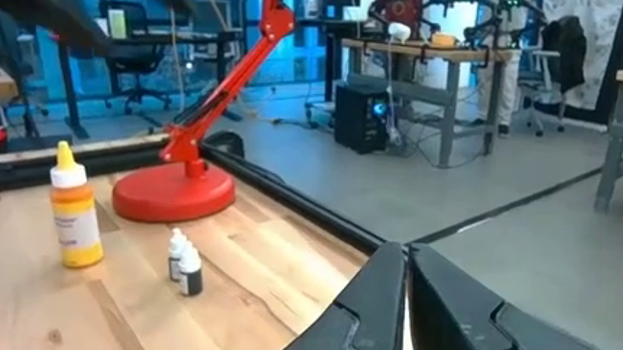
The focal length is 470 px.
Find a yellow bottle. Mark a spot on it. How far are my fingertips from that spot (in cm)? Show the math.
Where the fingertips would meet: pixel (415, 272), depth ≈ 10.9 cm
Yellow bottle: pixel (71, 193), depth ≈ 42.8 cm
Forward = object depth - fingertip depth = 42.8 - 10.9 = 31.9 cm
Right of the fingertips ≈ -28.3 cm
Down from the fingertips ≈ -1.8 cm
Total distance = √(forward² + right² + down²) = √(31.9² + (-28.3)² + (-1.8)²) = 42.7 cm
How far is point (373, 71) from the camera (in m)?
3.858
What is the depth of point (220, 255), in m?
0.487
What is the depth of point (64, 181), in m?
0.425
